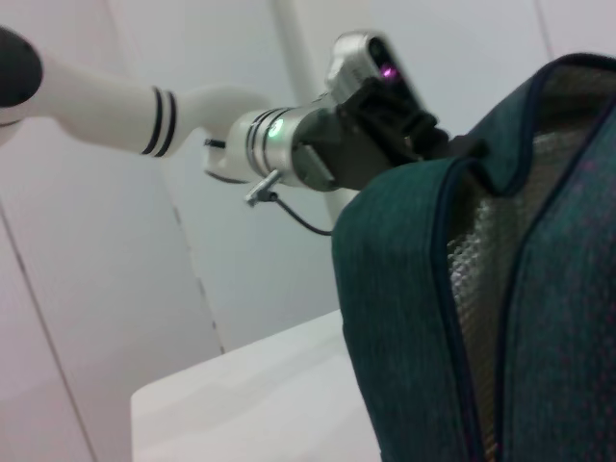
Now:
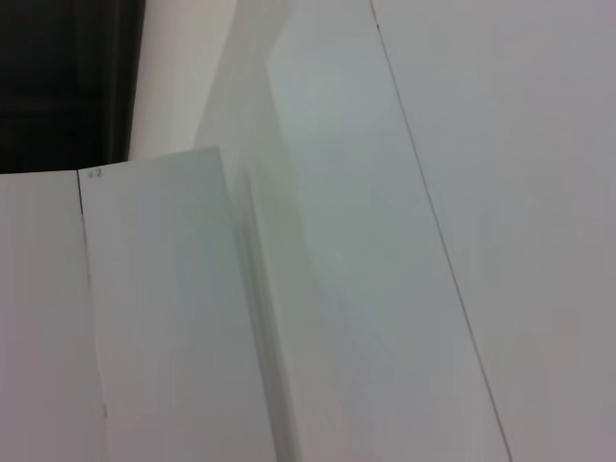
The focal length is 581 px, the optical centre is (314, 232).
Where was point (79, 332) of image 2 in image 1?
[103, 53]
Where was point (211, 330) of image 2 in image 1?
[232, 41]
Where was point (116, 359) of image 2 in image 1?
[146, 76]
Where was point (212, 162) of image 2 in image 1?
out of view
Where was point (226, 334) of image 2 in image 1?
[248, 43]
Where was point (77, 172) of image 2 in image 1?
out of view
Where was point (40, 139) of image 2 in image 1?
out of view
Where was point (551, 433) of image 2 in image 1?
[591, 31]
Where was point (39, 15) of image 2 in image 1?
out of view
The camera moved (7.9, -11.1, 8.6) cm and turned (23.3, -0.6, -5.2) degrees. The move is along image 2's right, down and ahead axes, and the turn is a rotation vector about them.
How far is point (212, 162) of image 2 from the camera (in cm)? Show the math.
Match in image 1: out of view, so can't triangulate
Depth ≈ 152.0 cm
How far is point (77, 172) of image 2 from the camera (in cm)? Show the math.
Match in image 1: out of view, so can't triangulate
Depth ≈ 148.2 cm
